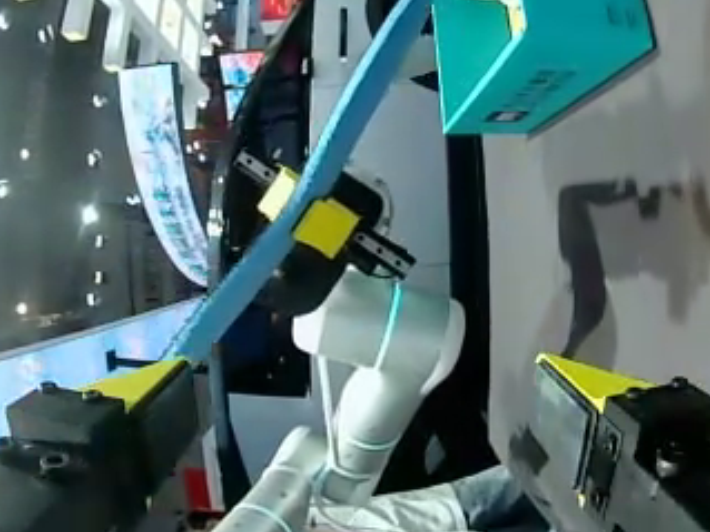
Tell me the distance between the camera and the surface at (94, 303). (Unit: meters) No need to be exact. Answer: 6.0 metres
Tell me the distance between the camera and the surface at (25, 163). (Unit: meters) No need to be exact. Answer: 4.7 metres
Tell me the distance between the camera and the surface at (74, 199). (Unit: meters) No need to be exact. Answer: 5.5 metres
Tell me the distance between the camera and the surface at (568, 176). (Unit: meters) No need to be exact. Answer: 0.6 metres
